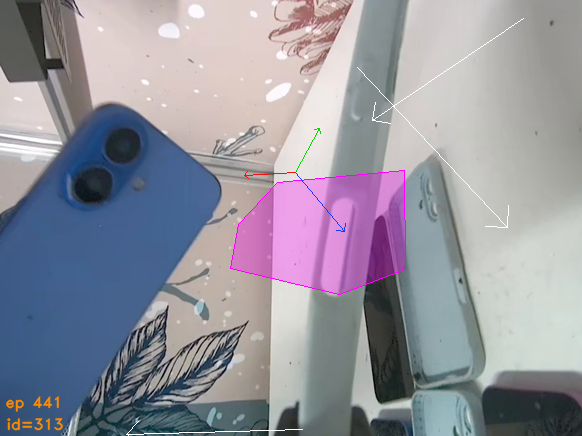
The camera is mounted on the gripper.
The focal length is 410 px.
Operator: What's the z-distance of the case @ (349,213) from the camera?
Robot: 0.097 m
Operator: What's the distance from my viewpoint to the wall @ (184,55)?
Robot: 0.671 m
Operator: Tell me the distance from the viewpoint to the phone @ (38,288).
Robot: 0.166 m
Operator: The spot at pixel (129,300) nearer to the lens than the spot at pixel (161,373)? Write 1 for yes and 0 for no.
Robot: 1
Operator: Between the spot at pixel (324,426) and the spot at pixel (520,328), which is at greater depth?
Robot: the spot at pixel (520,328)
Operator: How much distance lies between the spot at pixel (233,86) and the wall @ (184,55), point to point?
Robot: 0.099 m
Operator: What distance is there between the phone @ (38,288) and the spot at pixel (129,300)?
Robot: 0.037 m
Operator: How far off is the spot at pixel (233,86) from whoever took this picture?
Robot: 0.733 m
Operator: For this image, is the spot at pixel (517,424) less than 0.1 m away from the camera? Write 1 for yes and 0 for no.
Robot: 0
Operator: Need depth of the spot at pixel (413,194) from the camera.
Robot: 0.345 m
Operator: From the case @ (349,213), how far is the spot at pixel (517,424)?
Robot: 0.187 m
